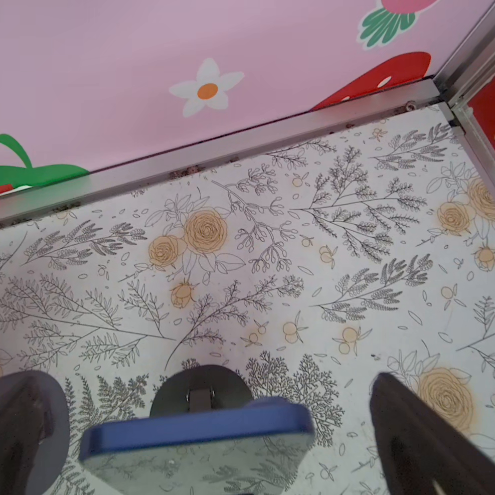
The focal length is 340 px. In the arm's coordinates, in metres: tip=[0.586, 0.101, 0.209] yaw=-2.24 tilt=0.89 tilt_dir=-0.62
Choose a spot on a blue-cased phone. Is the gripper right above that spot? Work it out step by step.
Blue-cased phone: at (193, 431)
Where the gripper would land: (215, 375)
Gap right in the image ≈ -0.002 m
Gap up in the image ≈ -0.008 m
Image right, in the arm's axes = (cos(yaw), sin(yaw)) = (cos(-2.24), sin(-2.24)) = (-0.620, -0.784)
Image up, in the arm's axes = (-sin(yaw), cos(yaw)) = (0.784, -0.620)
Move = gap right × image right + gap up × image up = -0.002 × (-0.620, -0.784) + (-0.008) × (0.784, -0.620) = (-0.005, 0.007) m
New position = tip + move = (0.586, 0.101) + (-0.005, 0.007) = (0.581, 0.108) m
Distance to move = √((-0.005)² + 0.007²) = 0.009 m
Lined up (within 0.02 m)? 0.009 < 0.02, so yes
